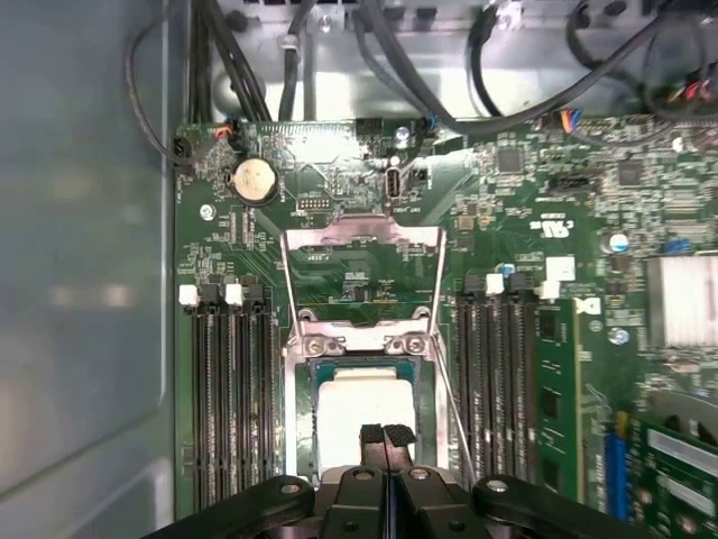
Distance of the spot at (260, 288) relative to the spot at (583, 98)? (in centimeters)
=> It comes to 19.0 cm.
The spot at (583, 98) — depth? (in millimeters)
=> 228 mm, roughly.
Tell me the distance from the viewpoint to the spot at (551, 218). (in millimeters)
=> I'd say 213 mm.
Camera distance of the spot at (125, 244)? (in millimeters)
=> Close to 174 mm.
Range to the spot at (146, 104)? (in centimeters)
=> Its depth is about 19.3 cm.
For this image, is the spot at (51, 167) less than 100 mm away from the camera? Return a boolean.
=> False
